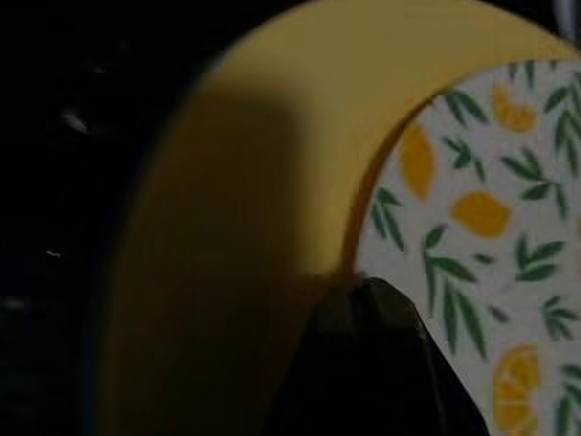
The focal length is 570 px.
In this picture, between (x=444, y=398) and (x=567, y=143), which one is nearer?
(x=444, y=398)

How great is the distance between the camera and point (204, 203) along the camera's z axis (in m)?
0.11

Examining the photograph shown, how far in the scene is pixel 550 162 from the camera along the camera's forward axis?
0.15 m

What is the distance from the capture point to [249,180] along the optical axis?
118mm

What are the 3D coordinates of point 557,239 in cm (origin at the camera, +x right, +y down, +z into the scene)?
(7.0, 0.6, 14.5)

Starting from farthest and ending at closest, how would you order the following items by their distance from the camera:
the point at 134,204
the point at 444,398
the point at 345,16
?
the point at 345,16 → the point at 134,204 → the point at 444,398

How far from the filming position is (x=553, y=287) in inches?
5.43

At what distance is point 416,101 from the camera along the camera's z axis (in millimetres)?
139

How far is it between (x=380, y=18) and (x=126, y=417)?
0.11 metres

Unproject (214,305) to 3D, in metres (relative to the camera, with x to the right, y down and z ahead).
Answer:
(-0.014, 0.016, 0.107)

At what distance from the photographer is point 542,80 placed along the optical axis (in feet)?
0.52

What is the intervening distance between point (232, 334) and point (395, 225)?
0.140 feet

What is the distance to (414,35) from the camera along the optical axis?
14.8 centimetres

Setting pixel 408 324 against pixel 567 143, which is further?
pixel 567 143

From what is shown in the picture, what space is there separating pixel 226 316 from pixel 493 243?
0.07 meters

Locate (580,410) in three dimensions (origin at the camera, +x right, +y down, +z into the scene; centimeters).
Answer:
(6.6, 4.4, 12.5)

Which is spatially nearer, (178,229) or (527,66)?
(178,229)

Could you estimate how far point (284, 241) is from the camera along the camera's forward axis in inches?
4.52

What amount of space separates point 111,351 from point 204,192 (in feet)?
0.12

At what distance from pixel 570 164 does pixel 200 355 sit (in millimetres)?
116

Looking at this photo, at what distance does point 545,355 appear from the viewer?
0.13 m

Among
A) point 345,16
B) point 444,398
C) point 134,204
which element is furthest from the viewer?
point 345,16
